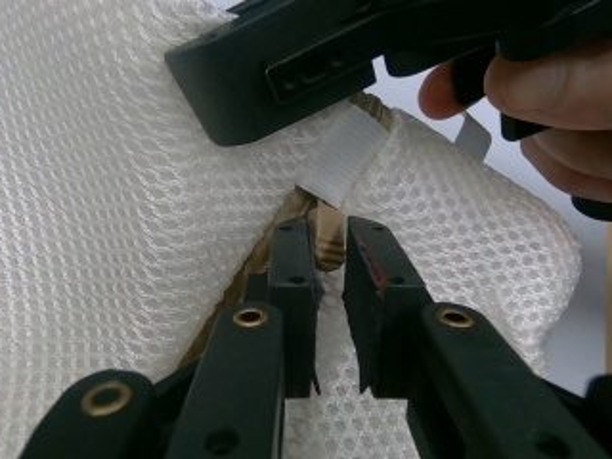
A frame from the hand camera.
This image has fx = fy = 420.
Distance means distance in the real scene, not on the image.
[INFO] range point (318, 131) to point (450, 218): 0.055 m
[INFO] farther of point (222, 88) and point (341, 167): point (341, 167)
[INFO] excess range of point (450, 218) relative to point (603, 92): 0.044 m
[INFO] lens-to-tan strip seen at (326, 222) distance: 0.135 m
